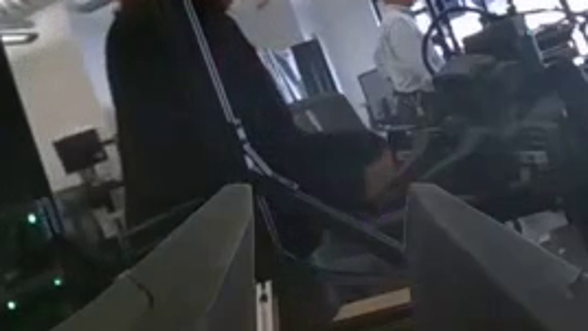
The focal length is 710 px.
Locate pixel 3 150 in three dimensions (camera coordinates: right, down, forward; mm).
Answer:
(-1051, -57, 2544)

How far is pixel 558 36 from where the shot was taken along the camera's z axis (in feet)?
2.379

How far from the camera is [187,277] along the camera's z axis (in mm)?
75

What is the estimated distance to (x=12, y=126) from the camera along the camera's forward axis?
2.562 metres

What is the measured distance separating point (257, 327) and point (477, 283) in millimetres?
780

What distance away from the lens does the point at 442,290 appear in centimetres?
9.4

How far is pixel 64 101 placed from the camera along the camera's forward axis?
5147mm

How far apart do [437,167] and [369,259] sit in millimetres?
242

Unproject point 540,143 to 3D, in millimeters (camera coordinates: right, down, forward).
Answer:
(223, -21, 653)

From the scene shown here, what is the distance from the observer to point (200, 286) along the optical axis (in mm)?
73

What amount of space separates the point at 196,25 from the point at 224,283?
2.406ft

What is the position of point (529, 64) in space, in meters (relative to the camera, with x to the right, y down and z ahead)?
(0.223, -0.096, 0.674)

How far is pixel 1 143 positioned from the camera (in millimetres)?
2541

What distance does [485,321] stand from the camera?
0.081m

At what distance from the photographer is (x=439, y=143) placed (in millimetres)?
659
